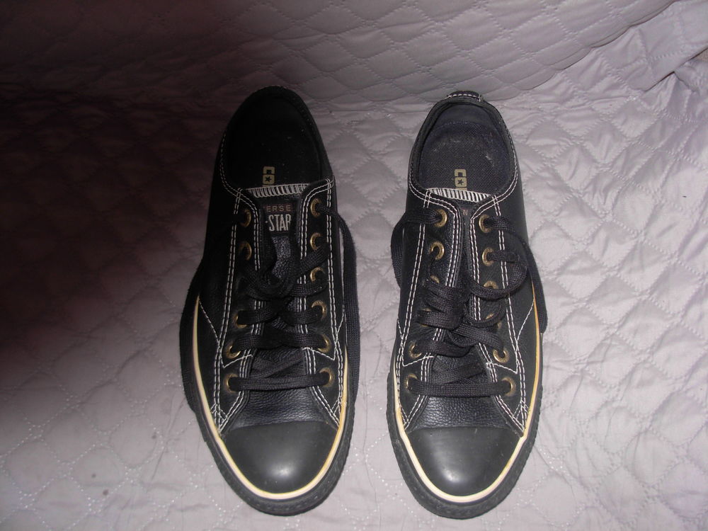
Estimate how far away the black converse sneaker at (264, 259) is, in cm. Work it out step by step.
Edge pixels: (259, 89), (289, 424)
Actual size across the line of sight ≈ 22.8 cm
Apparent size = √((289 − 259)² + (424 − 89)²) = 336 px
Focal length ≈ 780 px
Depth = focal length × actual size / apparent size = 780 × 22.8 / 336 = 52.9 cm
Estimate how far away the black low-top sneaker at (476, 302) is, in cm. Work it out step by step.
Edge pixels: (476, 92), (460, 518)
Actual size across the line of sight ≈ 28.9 cm
Apparent size = √((476 − 460)² + (518 − 92)²) = 426 px
Depth = focal length × actual size / apparent size = 780 × 28.9 / 426 = 52.9 cm
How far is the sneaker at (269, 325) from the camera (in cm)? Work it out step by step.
Edge pixels: (271, 85), (271, 514)
Actual size across the line of sight ≈ 29.1 cm
Apparent size = 514 − 85 = 429 px
Depth = focal length × actual size / apparent size = 780 × 29.1 / 429 = 52.9 cm
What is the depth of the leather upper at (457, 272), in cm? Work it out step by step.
Edge pixels: (467, 90), (467, 503)
Actual size across the line of sight ≈ 27.9 cm
Apparent size = 503 − 90 = 413 px
Depth = focal length × actual size / apparent size = 780 × 27.9 / 413 = 52.7 cm
